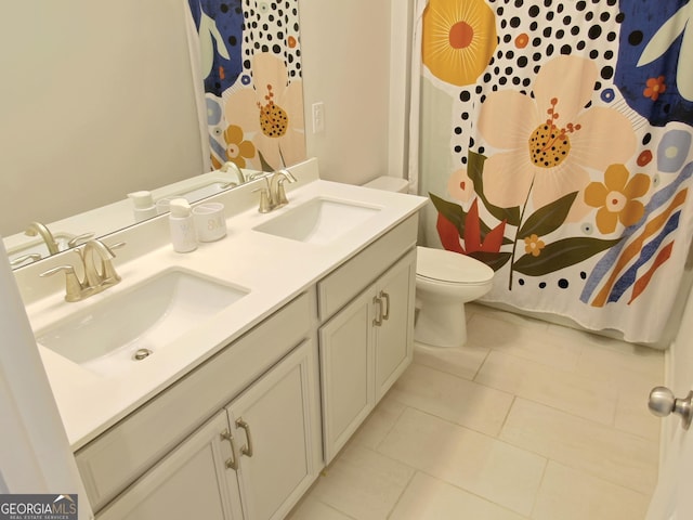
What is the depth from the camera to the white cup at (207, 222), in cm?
158.9
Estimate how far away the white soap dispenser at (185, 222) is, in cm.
150.5
